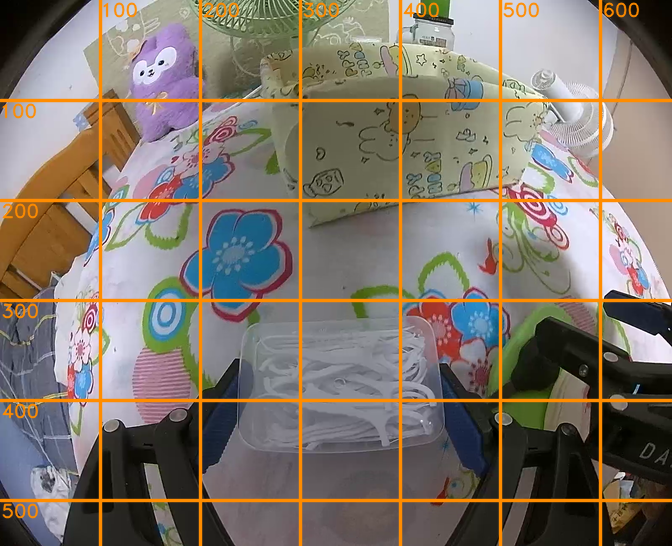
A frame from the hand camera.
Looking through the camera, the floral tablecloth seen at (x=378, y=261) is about 161 millimeters away.
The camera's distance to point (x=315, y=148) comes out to 115 millimeters.
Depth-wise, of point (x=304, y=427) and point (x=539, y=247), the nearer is point (x=304, y=427).
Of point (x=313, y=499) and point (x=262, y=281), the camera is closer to point (x=313, y=499).
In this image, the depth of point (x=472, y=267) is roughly 154 millimeters.
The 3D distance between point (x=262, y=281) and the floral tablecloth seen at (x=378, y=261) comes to 75 millimeters.
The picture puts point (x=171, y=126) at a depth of 300 millimeters.
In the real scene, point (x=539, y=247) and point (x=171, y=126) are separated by 531 millimeters, point to point.
